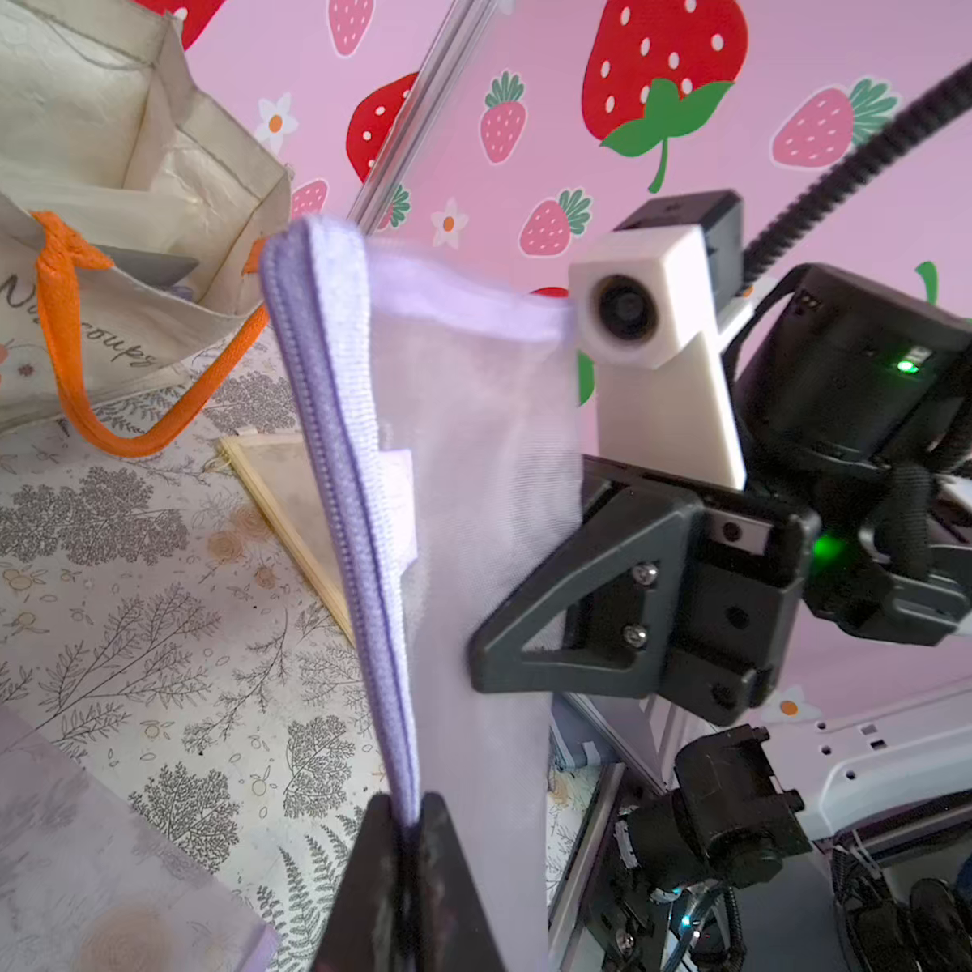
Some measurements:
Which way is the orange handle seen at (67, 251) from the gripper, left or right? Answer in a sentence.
I'm going with left.
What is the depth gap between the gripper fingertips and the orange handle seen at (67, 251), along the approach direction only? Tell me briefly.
Roughly 196 mm.
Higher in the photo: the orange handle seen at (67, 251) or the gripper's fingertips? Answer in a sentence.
The orange handle seen at (67, 251) is higher in the photo.
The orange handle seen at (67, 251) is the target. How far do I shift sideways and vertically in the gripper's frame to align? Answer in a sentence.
The gripper should go 151 mm left and 73 mm up.
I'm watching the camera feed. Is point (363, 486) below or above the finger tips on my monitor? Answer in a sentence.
In the picture, point (363, 486) is above the finger tips.
